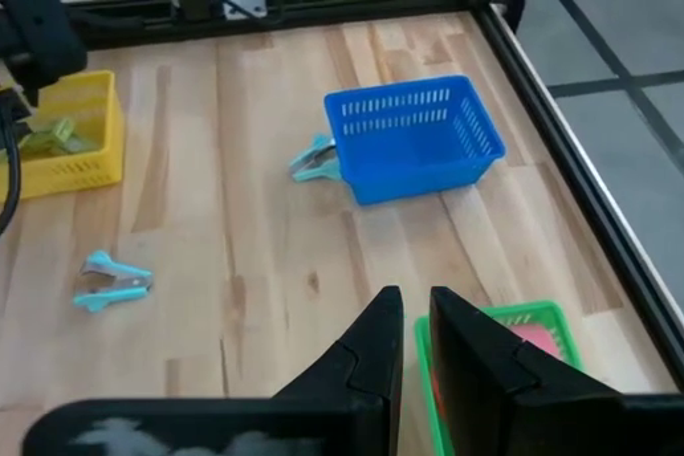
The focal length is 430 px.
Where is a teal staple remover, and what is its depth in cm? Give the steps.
Position in the image: (127, 285)
Edges: (102, 309), (122, 264)
Size in pixels = sqrt((122 - 102)^2 + (309 - 264)^2) = 49 px
True size: about 4.1 cm
Distance from the camera = focal length * true size / size in pixels = 430 * 4.1 / 49 = 36.0 cm
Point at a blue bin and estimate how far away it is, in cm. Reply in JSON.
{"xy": [419, 145], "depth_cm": 47.8}
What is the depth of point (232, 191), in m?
0.435
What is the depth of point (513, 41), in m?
0.554
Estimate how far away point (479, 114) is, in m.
0.433
